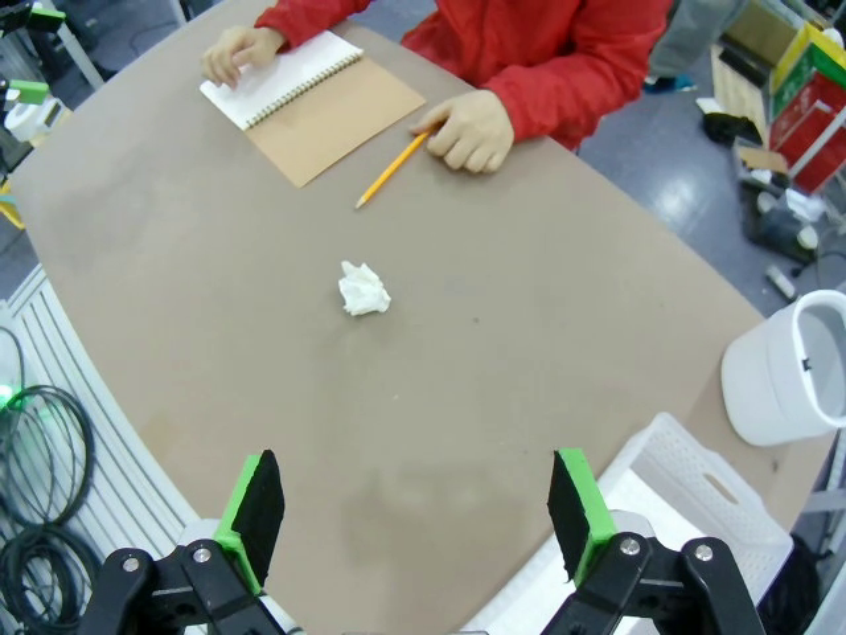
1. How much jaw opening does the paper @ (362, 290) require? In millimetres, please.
It's about 43 millimetres across.
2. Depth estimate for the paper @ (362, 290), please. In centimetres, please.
Roughly 47.7 centimetres.
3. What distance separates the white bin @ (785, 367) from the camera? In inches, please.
About 13.7 inches from the camera.
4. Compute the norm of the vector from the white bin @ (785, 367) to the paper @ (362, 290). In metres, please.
I get 0.416 metres.
